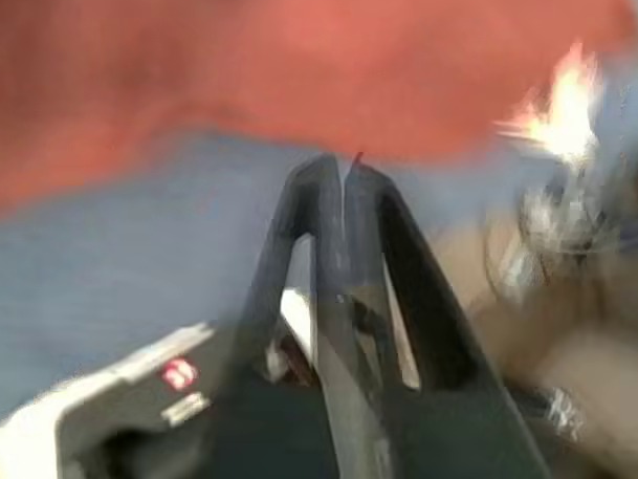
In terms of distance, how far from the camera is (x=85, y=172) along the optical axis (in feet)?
0.748

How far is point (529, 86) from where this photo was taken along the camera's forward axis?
1.115ft

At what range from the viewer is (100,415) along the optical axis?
0.653 metres

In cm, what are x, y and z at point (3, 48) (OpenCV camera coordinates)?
(-9.4, -5.7, 19.4)

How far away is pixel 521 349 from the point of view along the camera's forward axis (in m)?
1.461

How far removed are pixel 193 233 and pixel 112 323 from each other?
5.2 centimetres

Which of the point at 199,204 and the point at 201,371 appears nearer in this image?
the point at 199,204

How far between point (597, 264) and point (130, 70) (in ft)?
5.018

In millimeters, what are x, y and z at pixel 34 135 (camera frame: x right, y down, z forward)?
(-90, -33, 209)

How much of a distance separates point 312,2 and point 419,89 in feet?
0.269

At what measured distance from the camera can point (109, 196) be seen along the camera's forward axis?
0.261 meters

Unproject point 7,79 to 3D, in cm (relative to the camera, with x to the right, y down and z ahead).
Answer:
(-9.4, -4.8, 19.8)

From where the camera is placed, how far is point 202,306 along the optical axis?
0.315 meters

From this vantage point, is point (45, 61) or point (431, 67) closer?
point (45, 61)

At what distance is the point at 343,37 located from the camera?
25.6cm

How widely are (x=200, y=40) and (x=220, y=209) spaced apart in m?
0.094

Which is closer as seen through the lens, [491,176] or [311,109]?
[311,109]

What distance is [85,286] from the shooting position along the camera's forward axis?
0.271m

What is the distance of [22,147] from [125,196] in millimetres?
61

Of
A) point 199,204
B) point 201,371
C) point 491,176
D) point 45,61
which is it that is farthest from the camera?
point 201,371

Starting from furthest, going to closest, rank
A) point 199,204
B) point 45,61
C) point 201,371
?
point 201,371 > point 199,204 > point 45,61

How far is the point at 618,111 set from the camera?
492mm

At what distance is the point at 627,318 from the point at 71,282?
4.834 feet
